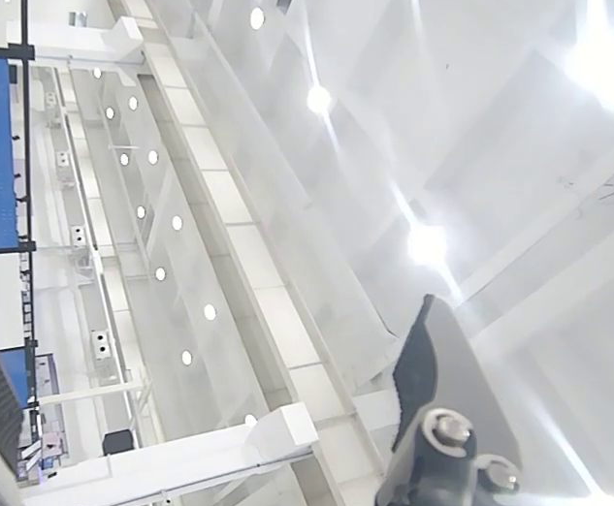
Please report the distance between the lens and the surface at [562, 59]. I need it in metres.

3.872 metres.

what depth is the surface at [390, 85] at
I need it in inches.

I'd say 201.7 inches.

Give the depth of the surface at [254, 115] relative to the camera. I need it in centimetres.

Depth: 652.9 centimetres.

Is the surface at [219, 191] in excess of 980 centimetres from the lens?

No

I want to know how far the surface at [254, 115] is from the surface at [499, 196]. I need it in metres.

Straight line: 3.427 metres.

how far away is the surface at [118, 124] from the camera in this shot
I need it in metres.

The depth is 8.461 metres.

